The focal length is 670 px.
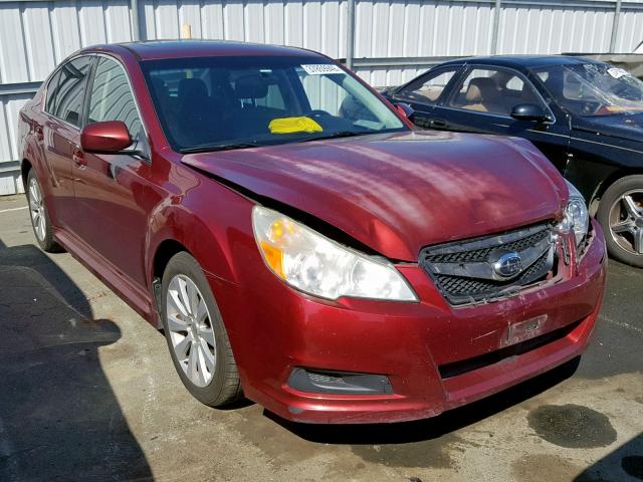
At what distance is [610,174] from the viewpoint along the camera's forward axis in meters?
5.21

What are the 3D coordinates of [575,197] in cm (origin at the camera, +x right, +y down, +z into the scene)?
(126, -22, 330)

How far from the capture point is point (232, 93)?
379 cm

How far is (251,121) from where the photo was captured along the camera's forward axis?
3.69m

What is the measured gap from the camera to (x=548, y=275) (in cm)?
288

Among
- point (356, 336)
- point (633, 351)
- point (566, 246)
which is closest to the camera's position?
point (356, 336)

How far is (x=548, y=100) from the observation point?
571cm

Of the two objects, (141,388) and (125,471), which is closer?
(125,471)

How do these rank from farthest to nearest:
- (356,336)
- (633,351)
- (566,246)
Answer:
(633,351) → (566,246) → (356,336)

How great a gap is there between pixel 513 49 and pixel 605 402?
10534 millimetres

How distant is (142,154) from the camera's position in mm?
3475

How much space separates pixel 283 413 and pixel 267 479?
1.00 ft

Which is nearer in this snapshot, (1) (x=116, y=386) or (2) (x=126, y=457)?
(2) (x=126, y=457)

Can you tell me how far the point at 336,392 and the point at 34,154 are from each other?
12.1 ft

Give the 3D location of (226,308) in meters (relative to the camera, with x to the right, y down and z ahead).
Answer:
(-0.39, 0.28, 2.73)

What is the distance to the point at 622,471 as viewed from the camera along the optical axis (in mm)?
2711

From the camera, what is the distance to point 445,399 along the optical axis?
8.42 feet

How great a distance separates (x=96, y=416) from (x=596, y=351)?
2.74 meters

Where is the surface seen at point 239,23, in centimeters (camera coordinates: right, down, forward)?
(-110, -293, 896)

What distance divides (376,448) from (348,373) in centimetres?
55

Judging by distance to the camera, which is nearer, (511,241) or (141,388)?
(511,241)

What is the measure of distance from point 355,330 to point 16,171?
6.93 metres

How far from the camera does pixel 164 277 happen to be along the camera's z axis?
3.26m
